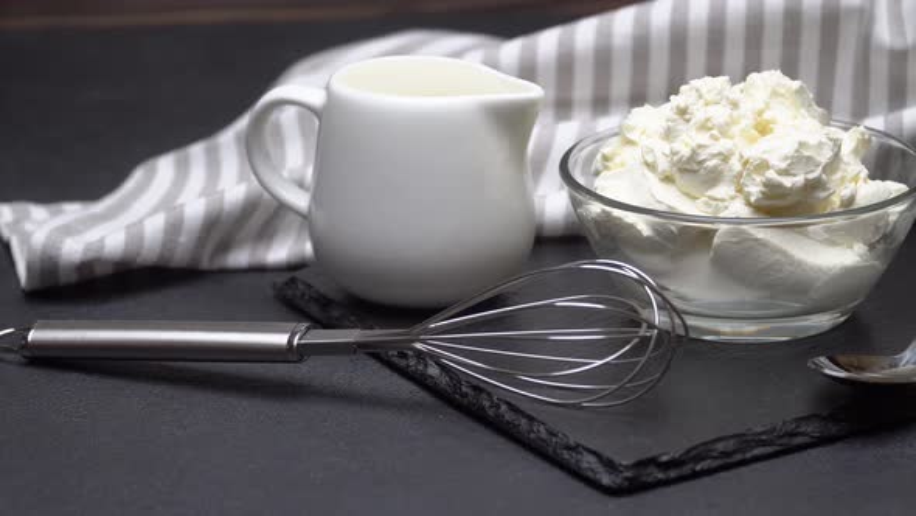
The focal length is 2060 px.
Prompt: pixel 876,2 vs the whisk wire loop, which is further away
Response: Pixel 876,2

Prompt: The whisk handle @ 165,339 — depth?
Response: Around 77.4 centimeters

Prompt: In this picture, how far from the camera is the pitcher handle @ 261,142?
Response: Around 86.9 centimeters

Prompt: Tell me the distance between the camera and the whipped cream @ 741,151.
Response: Around 77.0 centimeters

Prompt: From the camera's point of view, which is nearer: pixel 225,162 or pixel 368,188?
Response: Pixel 368,188

